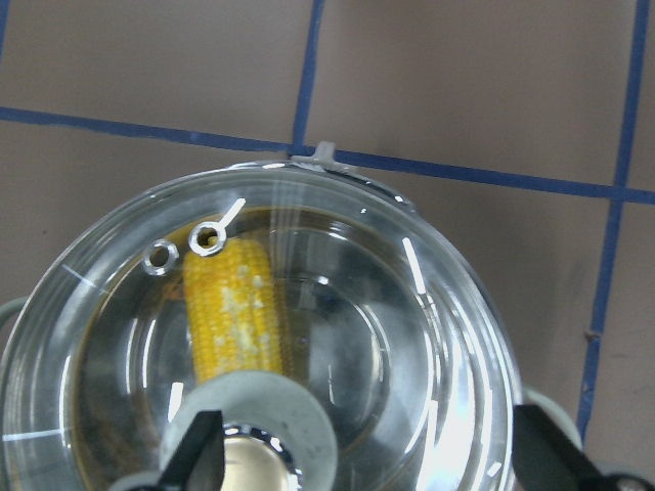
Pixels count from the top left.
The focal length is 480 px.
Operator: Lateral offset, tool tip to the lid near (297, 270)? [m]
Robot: 0.033 m left.
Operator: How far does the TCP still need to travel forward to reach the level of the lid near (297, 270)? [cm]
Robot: 15.5 cm from the fingertips.
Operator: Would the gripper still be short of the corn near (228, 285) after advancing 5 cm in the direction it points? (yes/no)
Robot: Yes.
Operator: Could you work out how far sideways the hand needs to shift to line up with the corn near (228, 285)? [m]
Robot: Maybe 0.068 m left.
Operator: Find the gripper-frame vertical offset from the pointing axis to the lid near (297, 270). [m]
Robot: It's 0.024 m up in the gripper's frame.
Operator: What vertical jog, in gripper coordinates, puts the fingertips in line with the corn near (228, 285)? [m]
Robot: It's 0.024 m up in the gripper's frame.
